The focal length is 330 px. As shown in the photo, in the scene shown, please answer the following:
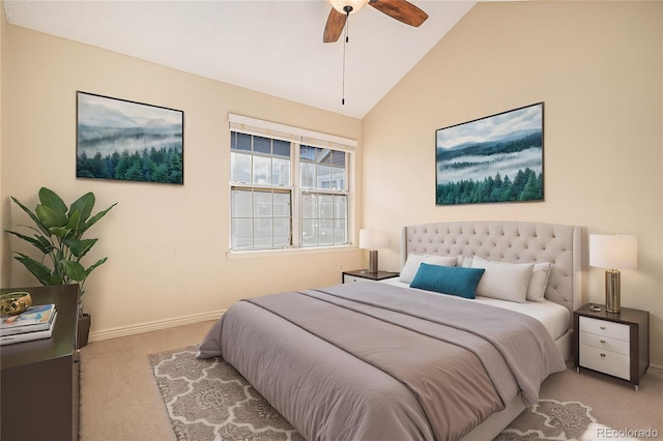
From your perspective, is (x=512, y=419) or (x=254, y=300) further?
(x=254, y=300)

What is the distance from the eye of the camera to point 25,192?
113 inches

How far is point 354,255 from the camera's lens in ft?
16.8

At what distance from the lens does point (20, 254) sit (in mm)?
2762

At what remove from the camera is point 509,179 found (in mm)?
3373

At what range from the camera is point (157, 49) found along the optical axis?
330 centimetres

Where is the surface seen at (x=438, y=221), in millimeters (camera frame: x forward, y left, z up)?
(4043, -1315, -6)

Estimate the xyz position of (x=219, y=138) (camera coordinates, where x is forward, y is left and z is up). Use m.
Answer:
(3.88, 1.32, 0.97)

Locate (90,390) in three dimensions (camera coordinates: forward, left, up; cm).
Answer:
(228, 166, -118)

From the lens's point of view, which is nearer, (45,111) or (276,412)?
(276,412)

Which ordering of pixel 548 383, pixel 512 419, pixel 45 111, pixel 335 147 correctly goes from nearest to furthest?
pixel 512 419 → pixel 548 383 → pixel 45 111 → pixel 335 147

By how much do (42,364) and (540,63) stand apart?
161 inches

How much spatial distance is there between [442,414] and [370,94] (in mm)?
4138

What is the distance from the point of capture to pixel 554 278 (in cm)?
295

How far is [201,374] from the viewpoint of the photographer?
2.51 metres

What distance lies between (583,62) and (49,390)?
408 centimetres

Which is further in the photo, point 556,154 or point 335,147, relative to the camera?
point 335,147

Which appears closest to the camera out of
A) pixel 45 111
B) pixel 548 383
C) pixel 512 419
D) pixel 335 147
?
pixel 512 419

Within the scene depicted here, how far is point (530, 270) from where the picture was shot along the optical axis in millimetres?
2883

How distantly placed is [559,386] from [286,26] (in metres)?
3.89

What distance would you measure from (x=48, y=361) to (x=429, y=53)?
14.7 ft

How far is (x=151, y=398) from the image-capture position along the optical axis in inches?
86.7

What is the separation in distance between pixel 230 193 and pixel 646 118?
3.97m
